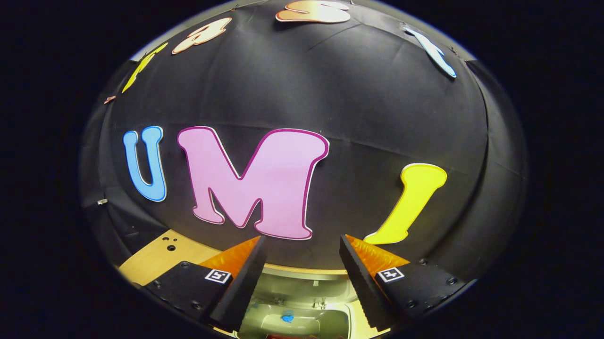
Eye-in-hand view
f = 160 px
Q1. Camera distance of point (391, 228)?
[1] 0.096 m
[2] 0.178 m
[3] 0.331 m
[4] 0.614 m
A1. [3] 0.331 m

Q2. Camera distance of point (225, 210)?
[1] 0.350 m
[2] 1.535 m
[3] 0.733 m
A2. [1] 0.350 m

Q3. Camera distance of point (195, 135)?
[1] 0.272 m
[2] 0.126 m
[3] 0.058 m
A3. [1] 0.272 m

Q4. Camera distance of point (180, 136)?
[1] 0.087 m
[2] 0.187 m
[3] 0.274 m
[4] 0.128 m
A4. [3] 0.274 m

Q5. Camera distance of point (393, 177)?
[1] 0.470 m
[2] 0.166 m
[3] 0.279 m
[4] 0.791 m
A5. [3] 0.279 m

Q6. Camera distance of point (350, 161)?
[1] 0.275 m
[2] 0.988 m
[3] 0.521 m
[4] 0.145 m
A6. [1] 0.275 m

